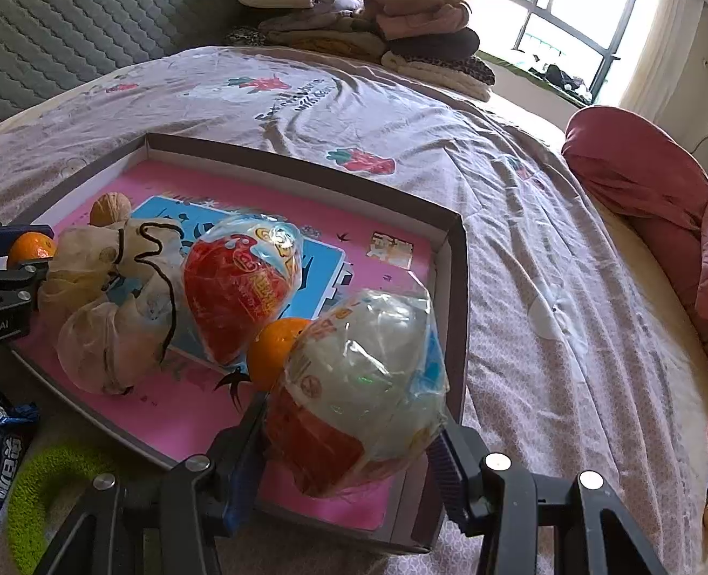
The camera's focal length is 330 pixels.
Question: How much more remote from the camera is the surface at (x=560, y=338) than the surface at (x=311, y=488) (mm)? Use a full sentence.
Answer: The range offset of the surface at (x=560, y=338) beyond the surface at (x=311, y=488) is 114 mm.

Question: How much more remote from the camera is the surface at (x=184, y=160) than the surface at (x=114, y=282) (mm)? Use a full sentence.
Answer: The range offset of the surface at (x=184, y=160) beyond the surface at (x=114, y=282) is 136 mm.

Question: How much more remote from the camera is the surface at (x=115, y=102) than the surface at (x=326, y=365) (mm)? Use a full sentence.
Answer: The range offset of the surface at (x=115, y=102) beyond the surface at (x=326, y=365) is 274 mm.

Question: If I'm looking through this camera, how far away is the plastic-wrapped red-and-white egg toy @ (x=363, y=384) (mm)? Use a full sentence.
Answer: The plastic-wrapped red-and-white egg toy @ (x=363, y=384) sits 85 mm from the camera.

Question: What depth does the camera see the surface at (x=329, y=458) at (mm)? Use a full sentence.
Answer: Relative to the camera, the surface at (x=329, y=458) sits at a depth of 84 mm.

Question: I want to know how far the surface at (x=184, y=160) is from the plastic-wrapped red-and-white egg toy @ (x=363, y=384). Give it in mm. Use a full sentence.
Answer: From the surface at (x=184, y=160) to the plastic-wrapped red-and-white egg toy @ (x=363, y=384) it is 277 mm.

